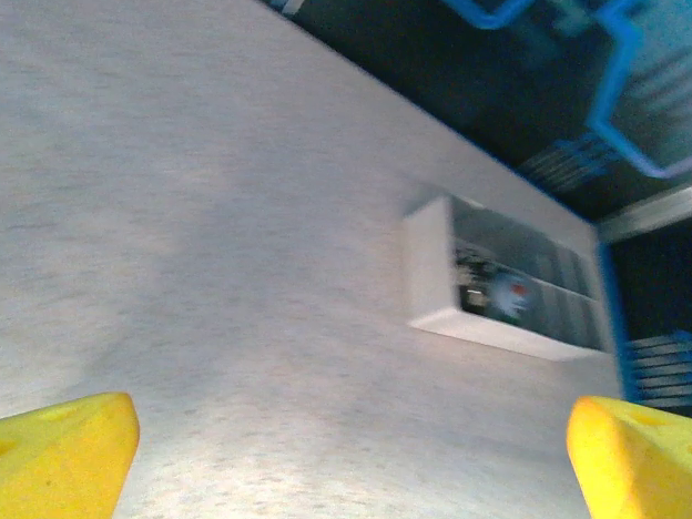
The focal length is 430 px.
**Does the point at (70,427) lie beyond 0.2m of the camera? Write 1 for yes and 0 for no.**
0

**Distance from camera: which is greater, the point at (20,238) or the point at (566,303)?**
The point at (566,303).

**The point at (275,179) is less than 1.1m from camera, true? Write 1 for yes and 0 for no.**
1

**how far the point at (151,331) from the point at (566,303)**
Approximately 0.531m.

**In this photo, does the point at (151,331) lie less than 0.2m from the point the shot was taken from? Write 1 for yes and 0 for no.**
0

